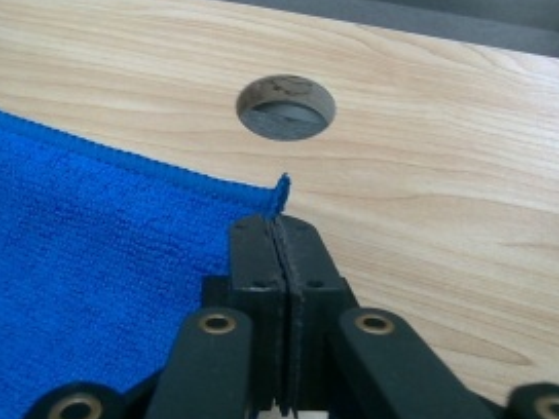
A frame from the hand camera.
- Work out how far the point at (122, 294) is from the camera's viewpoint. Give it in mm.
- 166 millimeters
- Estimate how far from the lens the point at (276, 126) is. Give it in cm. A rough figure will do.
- 22 centimeters
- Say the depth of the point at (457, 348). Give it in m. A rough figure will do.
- 0.16 meters
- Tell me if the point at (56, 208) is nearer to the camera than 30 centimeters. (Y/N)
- Y
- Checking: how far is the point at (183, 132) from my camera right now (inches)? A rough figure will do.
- 8 inches
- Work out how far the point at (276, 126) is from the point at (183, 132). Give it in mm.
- 45 millimeters
